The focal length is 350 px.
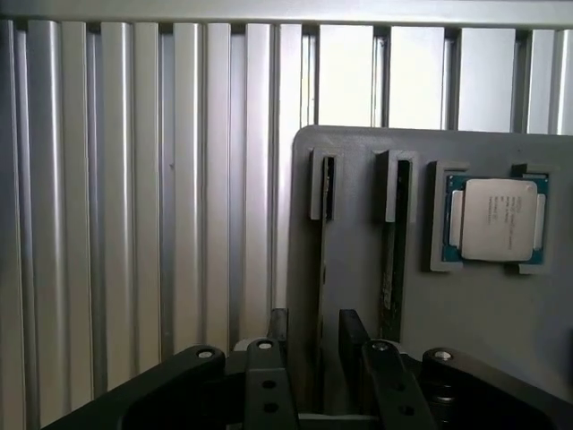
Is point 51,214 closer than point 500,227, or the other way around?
point 500,227

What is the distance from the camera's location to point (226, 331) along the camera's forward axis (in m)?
0.21

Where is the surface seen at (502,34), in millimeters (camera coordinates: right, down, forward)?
(122, -104, 196)

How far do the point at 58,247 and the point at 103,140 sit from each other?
6.8 cm

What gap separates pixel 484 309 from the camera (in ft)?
0.65

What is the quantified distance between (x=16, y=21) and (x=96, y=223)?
12.2cm

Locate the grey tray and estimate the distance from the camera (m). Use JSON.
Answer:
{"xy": [500, 313], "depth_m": 0.197}

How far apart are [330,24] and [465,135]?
9.7 centimetres

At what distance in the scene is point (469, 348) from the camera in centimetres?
19.8

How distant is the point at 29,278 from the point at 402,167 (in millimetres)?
219

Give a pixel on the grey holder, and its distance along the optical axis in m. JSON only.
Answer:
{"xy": [466, 313], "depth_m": 0.197}

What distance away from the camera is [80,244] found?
0.670ft

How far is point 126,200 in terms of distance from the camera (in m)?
0.20

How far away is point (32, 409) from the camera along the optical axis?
20.9cm

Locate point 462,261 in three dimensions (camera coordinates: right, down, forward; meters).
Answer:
(0.093, 0.022, 0.184)

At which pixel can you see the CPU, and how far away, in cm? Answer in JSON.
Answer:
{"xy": [497, 219], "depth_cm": 18.0}

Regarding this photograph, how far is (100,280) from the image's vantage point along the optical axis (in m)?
0.21

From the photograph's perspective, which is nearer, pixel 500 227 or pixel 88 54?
pixel 500 227

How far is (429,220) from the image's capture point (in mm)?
192
